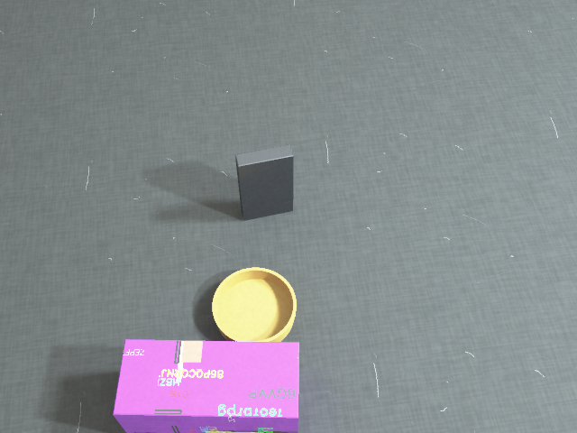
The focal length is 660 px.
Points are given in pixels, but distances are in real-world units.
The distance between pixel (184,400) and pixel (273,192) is 9 in.
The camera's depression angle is 57°.
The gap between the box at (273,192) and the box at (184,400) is 7 in.
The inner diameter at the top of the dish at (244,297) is 3 in.
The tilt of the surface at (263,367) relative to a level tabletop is 0°.
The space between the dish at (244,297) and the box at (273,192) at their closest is 3 in.
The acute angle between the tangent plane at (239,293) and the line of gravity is 90°.
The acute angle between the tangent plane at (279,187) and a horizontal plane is 90°.
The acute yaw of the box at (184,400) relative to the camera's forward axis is 89°.
